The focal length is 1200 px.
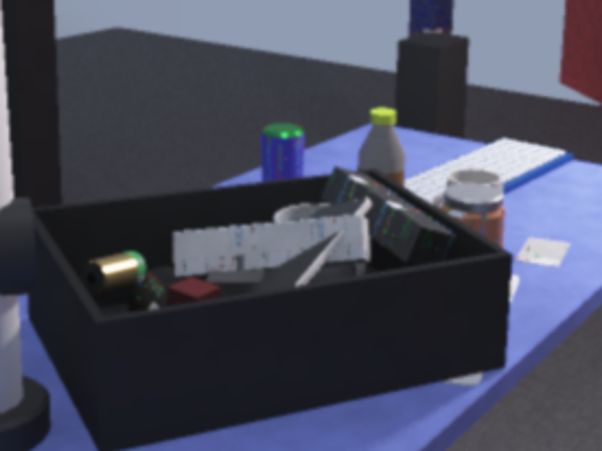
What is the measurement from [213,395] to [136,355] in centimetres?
8.3

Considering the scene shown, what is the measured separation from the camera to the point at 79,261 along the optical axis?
1.29 m

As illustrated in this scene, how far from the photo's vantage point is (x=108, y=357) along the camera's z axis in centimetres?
101.1

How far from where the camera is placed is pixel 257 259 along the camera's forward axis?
1170 millimetres

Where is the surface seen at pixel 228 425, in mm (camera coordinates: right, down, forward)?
(-62, 175, 1078)

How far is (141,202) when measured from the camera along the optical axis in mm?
1294

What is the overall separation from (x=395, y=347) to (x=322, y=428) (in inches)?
4.07

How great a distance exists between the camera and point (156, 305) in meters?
1.17

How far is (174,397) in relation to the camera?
1047 millimetres

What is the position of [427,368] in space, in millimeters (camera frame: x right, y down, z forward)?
(121, 136, 1147)

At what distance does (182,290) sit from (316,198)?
12.25 inches

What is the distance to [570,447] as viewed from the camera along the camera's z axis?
2714mm

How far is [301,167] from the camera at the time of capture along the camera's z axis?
1524 millimetres
